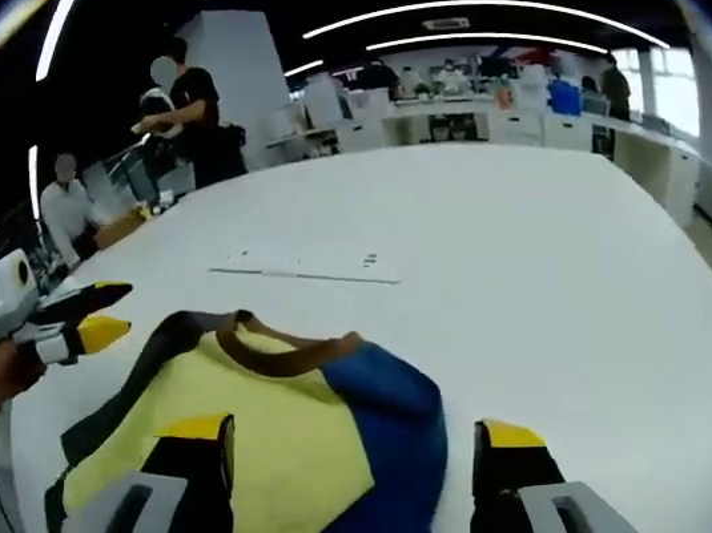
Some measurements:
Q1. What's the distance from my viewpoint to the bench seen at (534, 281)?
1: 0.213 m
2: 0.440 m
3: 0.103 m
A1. 1

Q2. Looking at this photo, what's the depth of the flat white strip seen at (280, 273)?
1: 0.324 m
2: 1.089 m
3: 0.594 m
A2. 1

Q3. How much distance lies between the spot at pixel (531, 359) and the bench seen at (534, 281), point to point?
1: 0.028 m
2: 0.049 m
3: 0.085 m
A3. 3

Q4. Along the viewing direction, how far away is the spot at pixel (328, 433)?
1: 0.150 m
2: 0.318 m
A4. 1

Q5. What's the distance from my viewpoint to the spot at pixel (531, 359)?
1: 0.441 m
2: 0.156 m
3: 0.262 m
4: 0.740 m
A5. 2

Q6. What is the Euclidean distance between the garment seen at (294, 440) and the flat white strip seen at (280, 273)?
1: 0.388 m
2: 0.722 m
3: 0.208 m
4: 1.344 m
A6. 3

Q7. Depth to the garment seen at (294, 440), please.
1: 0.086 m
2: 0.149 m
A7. 2

